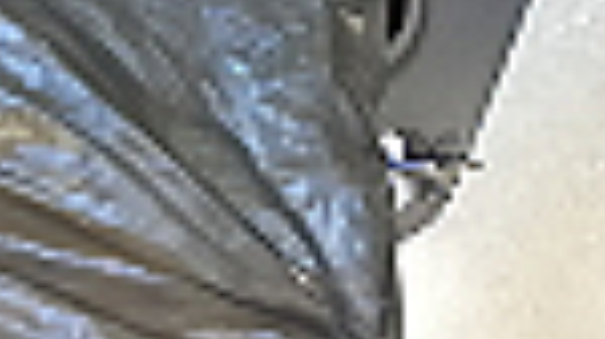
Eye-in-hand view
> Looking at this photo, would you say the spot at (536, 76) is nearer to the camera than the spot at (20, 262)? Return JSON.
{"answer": false}
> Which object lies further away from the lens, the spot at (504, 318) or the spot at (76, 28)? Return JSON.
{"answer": "spot at (504, 318)"}
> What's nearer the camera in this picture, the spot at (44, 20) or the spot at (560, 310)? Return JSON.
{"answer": "spot at (44, 20)"}
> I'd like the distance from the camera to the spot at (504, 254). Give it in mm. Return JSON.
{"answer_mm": 1142}
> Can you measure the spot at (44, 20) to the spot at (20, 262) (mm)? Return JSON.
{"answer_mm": 42}
